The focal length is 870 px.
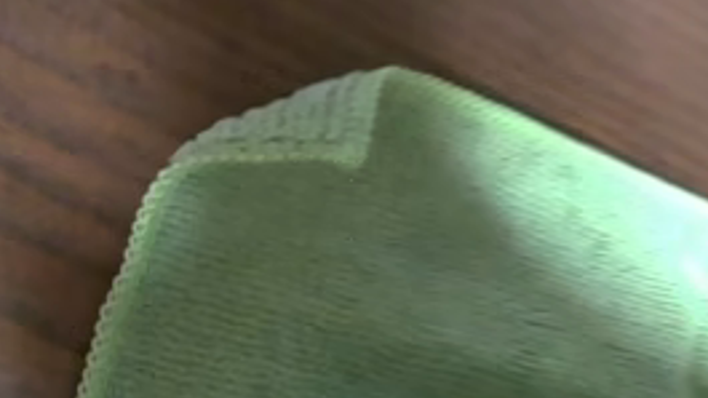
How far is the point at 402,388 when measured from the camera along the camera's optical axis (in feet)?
0.62

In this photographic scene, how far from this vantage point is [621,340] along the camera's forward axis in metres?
0.22

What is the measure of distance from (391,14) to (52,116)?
8.2cm

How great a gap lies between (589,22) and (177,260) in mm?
129

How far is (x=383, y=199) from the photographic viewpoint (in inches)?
7.69

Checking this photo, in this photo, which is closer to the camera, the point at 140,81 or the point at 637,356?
the point at 140,81

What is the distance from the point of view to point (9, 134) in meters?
0.16

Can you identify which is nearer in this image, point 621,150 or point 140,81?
point 140,81

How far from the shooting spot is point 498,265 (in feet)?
0.68

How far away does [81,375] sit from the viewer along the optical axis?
0.534 feet

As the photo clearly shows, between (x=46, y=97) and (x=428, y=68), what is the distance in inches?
3.47

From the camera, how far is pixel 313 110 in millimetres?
191

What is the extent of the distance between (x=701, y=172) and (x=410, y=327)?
0.10 metres

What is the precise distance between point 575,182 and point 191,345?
106 mm

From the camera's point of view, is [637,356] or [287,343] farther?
[637,356]

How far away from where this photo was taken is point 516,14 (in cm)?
22.2

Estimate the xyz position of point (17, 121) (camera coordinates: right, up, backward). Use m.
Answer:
(-0.064, 0.015, -0.164)

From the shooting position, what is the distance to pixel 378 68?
0.20 metres

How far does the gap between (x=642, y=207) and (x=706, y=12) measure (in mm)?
67

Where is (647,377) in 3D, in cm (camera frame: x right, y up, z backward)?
(7.4, -4.5, -22.1)

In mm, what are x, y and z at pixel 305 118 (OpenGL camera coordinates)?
(-11, 17, -189)
